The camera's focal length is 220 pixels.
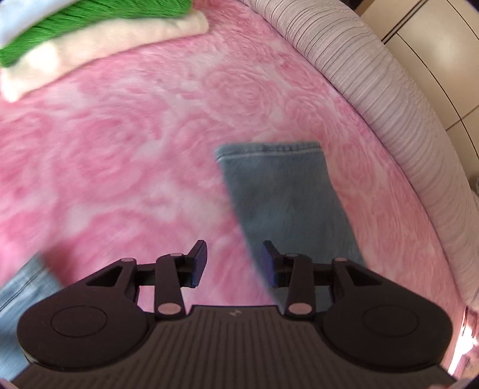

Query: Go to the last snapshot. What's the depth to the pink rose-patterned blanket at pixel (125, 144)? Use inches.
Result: 6.8
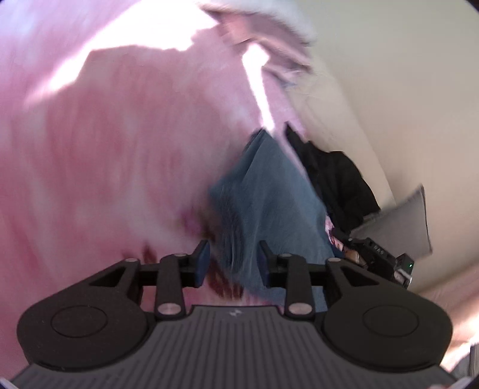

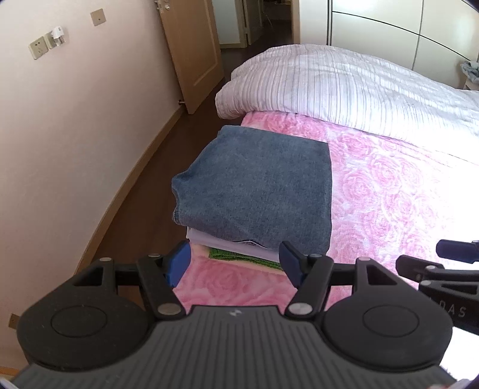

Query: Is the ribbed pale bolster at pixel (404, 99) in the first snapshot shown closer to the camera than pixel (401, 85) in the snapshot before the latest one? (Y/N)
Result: Y
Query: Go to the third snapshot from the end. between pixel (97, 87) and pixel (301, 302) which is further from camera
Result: pixel (97, 87)
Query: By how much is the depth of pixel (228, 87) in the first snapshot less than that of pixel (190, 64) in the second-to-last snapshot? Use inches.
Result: 2.8
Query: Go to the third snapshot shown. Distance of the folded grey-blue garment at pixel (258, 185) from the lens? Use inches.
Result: 14.3
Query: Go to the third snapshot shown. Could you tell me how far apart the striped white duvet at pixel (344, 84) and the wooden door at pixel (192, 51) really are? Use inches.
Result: 55.5
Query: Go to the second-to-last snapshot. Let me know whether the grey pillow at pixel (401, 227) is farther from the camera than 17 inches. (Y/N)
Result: Y
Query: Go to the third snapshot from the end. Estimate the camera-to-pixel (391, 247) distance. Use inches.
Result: 10.9
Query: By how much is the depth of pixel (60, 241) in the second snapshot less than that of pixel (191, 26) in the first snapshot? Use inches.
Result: 6.4
